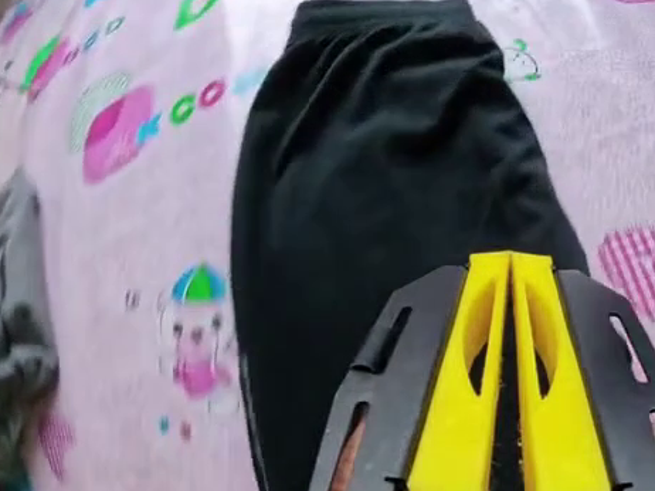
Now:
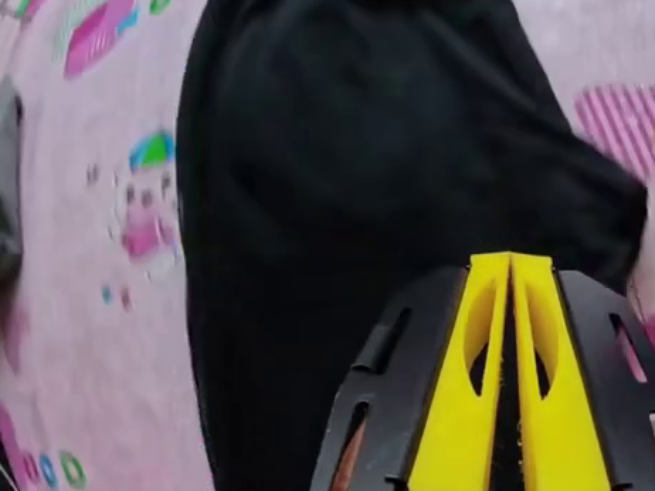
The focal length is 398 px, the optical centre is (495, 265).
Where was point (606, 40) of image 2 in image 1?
[622, 181]
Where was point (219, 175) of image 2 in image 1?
[272, 326]
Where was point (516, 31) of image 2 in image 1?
[543, 182]
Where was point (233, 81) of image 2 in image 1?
[276, 230]
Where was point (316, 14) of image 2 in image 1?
[353, 164]
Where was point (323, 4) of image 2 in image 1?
[359, 153]
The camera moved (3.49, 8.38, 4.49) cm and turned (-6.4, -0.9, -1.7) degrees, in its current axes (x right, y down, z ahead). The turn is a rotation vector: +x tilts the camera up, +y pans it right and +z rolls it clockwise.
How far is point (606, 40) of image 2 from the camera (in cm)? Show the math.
Same point in image 1: (622, 181)
Lens distortion: too large to triangulate
Depth ≈ 32.4 cm
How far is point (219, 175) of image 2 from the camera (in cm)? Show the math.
Same point in image 1: (272, 326)
Lens distortion: too large to triangulate
Depth ≈ 27.0 cm
